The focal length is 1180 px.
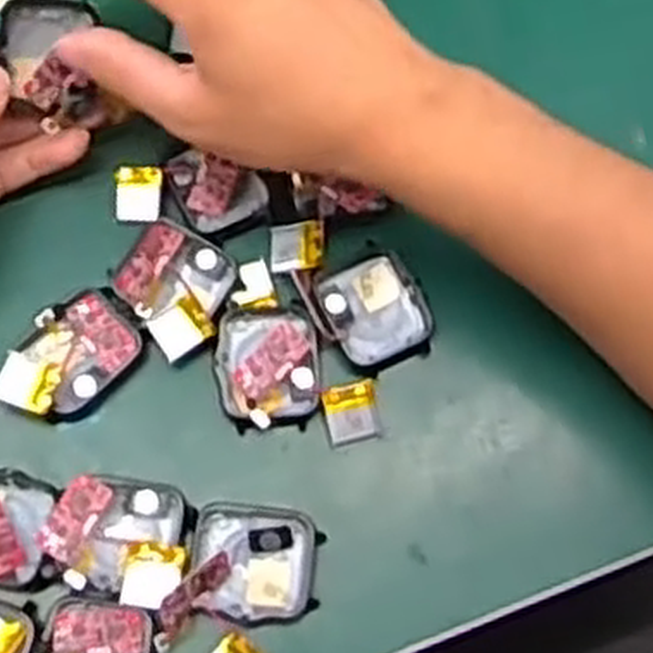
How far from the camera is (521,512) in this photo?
43.8 centimetres

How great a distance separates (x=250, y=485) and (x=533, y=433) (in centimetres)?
10.7

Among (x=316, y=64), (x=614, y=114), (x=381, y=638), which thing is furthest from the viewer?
(x=614, y=114)

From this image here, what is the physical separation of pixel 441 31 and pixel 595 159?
0.439 ft

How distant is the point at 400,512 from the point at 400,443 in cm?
2.5

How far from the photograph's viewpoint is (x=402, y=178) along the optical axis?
383 mm

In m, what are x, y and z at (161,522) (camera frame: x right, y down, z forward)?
(-0.059, 0.070, 0.426)

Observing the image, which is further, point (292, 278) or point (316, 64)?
point (292, 278)

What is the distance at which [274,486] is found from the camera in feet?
1.43

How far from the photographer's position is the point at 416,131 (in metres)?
0.38

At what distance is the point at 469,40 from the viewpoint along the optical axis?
1.625 ft

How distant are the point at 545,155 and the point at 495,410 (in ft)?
0.35

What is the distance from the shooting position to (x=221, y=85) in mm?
375

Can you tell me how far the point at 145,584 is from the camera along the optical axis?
0.41m

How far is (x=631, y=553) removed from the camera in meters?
0.43

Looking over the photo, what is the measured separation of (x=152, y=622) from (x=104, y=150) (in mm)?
181

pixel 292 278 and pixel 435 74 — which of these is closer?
pixel 435 74

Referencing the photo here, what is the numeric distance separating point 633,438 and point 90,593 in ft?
0.66

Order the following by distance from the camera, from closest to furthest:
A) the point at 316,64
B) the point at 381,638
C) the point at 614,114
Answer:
the point at 316,64 → the point at 381,638 → the point at 614,114

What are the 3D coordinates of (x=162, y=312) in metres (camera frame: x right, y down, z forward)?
(-0.061, -0.005, 0.437)

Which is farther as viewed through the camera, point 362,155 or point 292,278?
point 292,278

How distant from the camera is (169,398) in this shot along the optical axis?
445mm

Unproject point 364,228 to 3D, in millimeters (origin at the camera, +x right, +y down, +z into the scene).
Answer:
(15, -38, 458)
